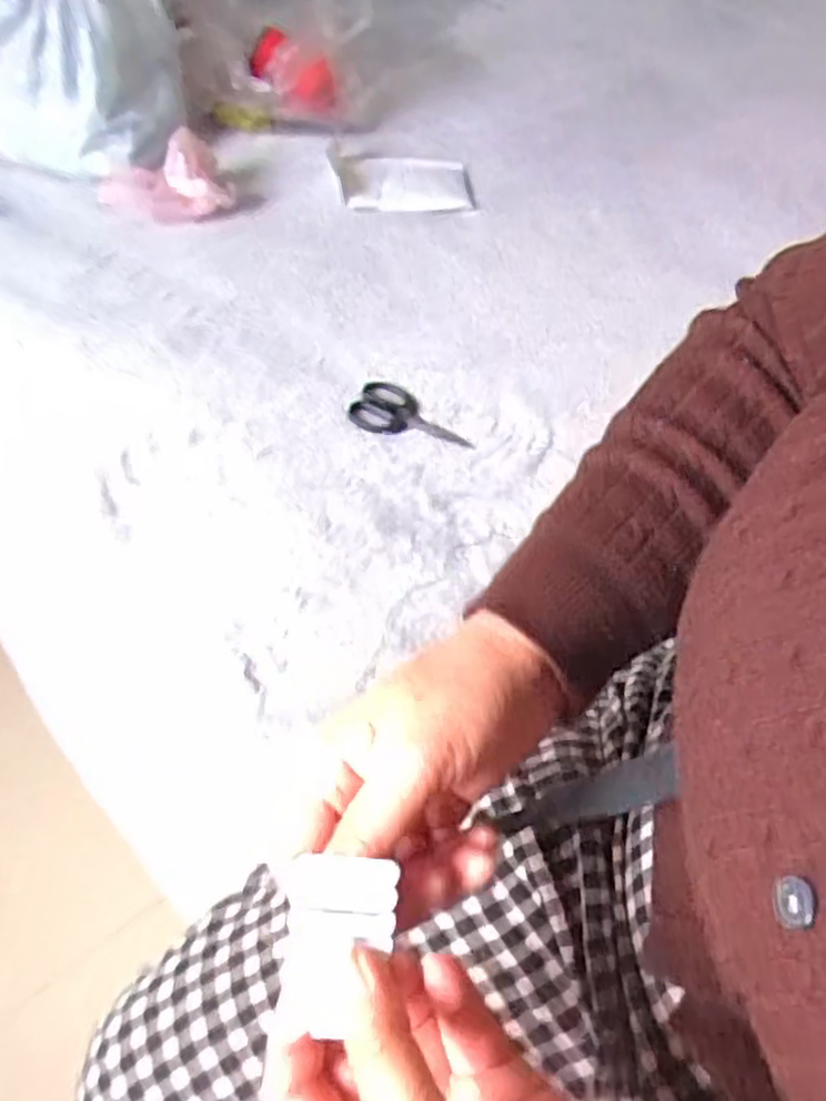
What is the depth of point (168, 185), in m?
0.793
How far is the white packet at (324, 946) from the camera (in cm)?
24.8
